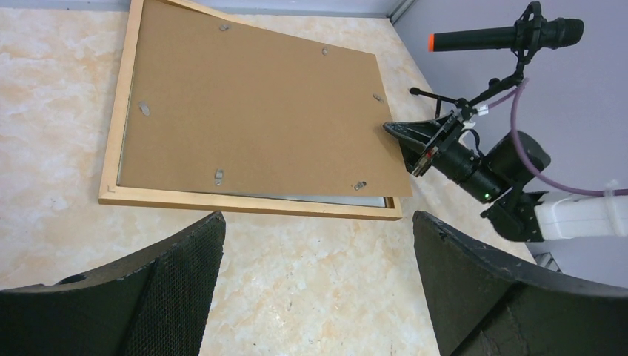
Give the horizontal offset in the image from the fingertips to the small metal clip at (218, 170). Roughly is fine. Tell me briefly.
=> Something like 13 cm to the left.
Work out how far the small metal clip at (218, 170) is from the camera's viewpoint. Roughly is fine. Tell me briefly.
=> 41 cm, roughly.
